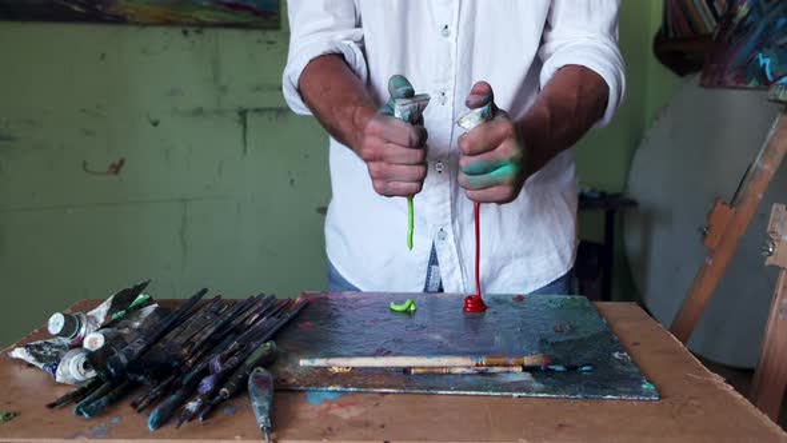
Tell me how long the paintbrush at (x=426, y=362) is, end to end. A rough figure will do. About 0.27 m
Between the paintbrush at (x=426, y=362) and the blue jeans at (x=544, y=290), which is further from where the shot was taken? The blue jeans
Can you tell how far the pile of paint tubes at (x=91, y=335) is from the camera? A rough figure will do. About 1.16 m
